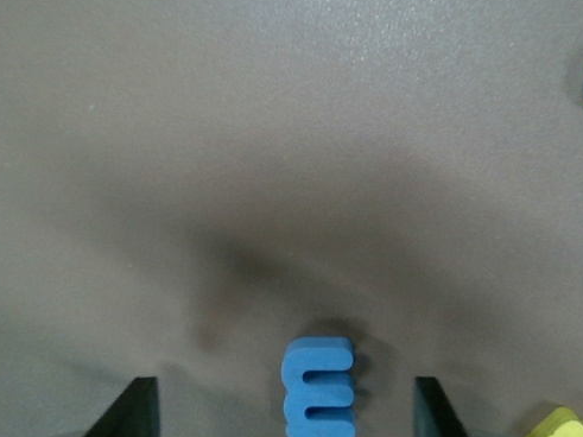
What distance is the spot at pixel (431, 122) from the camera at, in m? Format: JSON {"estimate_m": 0.136}
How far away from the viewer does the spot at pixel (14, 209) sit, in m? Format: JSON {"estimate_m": 0.156}
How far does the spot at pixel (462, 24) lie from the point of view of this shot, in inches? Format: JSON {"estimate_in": 5.0}
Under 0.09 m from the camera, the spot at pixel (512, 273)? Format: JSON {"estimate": false}
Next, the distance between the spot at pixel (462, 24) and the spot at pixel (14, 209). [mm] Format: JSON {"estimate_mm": 153}
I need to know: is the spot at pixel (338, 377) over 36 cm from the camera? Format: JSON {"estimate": false}
